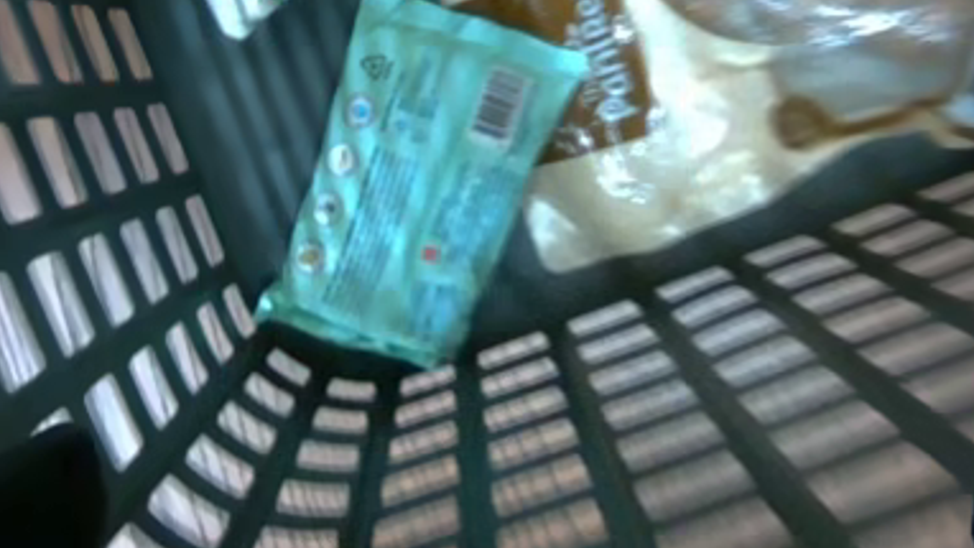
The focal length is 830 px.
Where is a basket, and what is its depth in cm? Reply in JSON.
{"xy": [8, 154], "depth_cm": 20.8}
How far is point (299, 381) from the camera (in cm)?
30.0
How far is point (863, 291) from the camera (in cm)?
26.3
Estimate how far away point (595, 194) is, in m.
0.314
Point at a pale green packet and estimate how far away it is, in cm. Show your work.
Pixel: (457, 90)
Endpoints: (368, 346), (481, 19)
Span in the image = √((481 − 368)² + (346 − 19)²) = 346 px
Real span ≈ 12.8 cm
Depth = focal length × real span / span in the image = 830 × 12.8 / 346 = 30.7 cm
